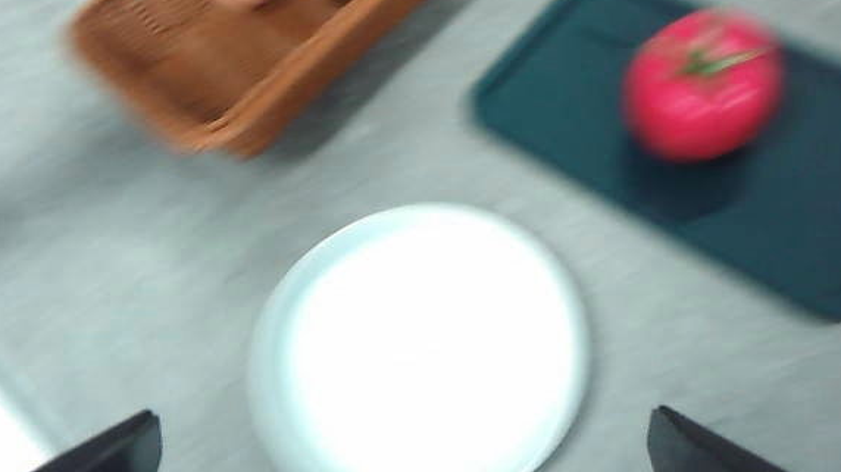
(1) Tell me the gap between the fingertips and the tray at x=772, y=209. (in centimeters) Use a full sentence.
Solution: Measured from the fingertips, the tray at x=772, y=209 is 33.5 centimeters away.
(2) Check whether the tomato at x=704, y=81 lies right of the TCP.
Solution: Yes
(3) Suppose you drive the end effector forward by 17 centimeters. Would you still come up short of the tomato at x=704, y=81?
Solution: Yes
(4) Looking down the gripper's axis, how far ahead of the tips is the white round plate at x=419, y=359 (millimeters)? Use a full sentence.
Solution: Measured along the approach axis, the fingertips are short of the white round plate at x=419, y=359 by 235 millimeters.
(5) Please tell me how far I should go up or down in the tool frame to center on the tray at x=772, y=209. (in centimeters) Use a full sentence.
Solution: The TCP, moving up or down in the gripper's frame to center on the tray at x=772, y=209, needs to go 3.3 centimeters down.
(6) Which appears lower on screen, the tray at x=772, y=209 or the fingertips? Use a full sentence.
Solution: The fingertips are lower in the image.
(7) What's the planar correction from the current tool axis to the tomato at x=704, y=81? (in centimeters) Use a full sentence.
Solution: The sideways and vertical offset from the gripper's axis to the tomato at x=704, y=81 is 15.9 centimeters right and 3.8 centimeters up.
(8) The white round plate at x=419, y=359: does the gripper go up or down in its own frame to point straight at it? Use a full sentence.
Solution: In gripper coordinates, the vertical direction toward the white round plate at x=419, y=359 is down.
